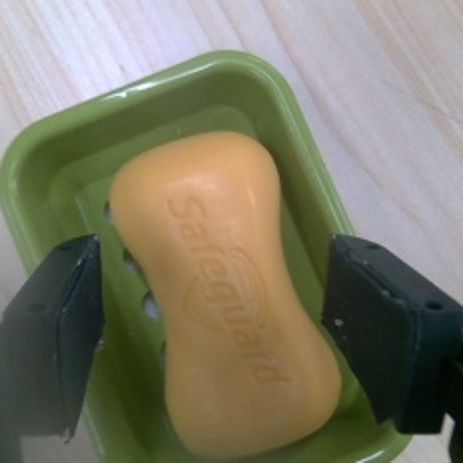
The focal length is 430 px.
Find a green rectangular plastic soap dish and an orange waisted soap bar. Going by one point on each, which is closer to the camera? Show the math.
Green rectangular plastic soap dish: at (220, 94), depth ≈ 14.4 cm
Orange waisted soap bar: at (252, 370), depth ≈ 11.4 cm
Depths: 11.4 < 14.4
Closer to the camera: orange waisted soap bar
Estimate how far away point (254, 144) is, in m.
0.125
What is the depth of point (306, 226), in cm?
13.7
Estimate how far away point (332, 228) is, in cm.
12.5
